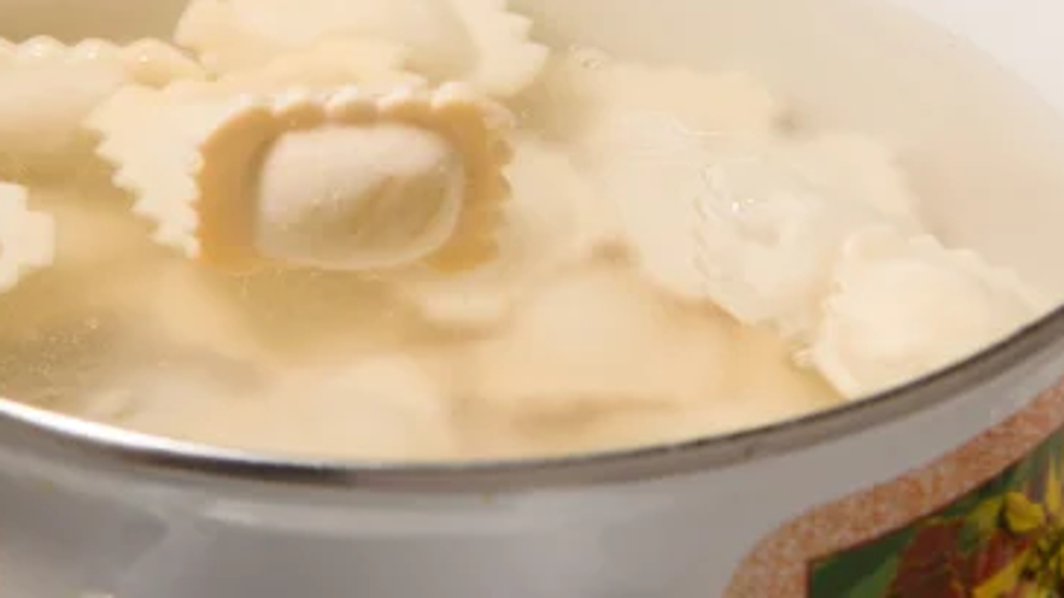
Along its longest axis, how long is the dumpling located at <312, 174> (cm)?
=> I'd guess 5.6 centimeters.
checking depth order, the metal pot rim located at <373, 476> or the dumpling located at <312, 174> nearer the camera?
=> the metal pot rim
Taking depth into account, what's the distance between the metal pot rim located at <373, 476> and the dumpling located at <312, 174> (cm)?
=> Just about 11.6 centimeters.
